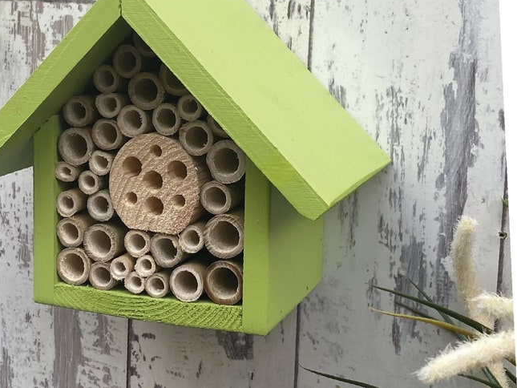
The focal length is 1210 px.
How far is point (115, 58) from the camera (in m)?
0.526
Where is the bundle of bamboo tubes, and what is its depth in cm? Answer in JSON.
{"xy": [149, 187], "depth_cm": 52.2}
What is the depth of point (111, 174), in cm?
52.4
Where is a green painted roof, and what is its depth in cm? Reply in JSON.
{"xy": [211, 74], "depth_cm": 48.4}
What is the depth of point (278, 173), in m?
0.478
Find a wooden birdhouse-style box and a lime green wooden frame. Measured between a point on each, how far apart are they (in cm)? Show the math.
Wooden birdhouse-style box: at (150, 161), depth ≈ 51.8 cm
Lime green wooden frame: at (264, 258), depth ≈ 50.4 cm
Offset in the image plane ≈ 6.3 cm
Depth offset = 51.8 - 50.4 = 1.4 cm
Distance = sqrt(offset in the image plane^2 + depth offset^2) = sqrt(6.3^2 + 1.4^2) = 6.5 cm
